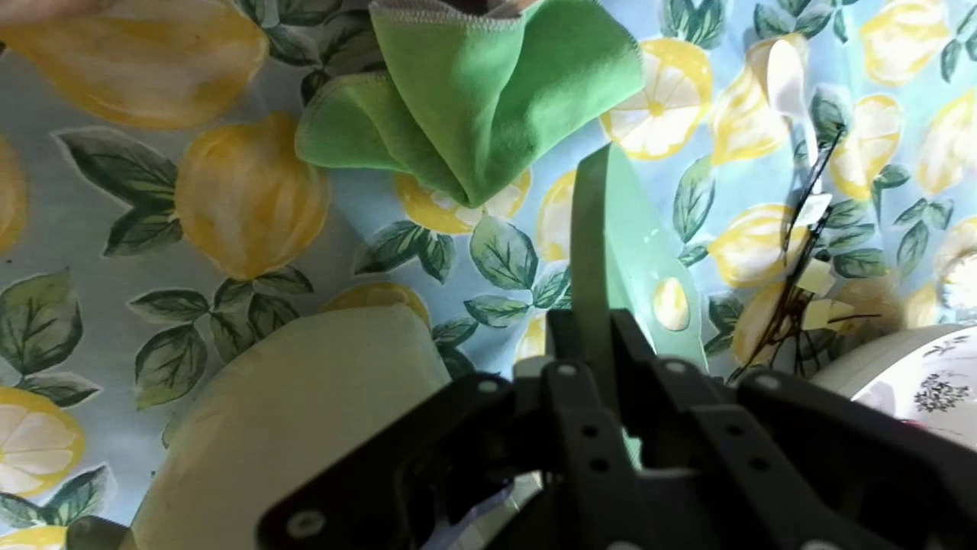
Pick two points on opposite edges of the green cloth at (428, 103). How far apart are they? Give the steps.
Physical size: about 15.5 cm
Endpoints: (309, 103), (616, 103)
Size in the image = 616 - 309 = 307 px
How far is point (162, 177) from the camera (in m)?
0.26
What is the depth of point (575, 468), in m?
0.09
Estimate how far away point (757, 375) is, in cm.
12.4
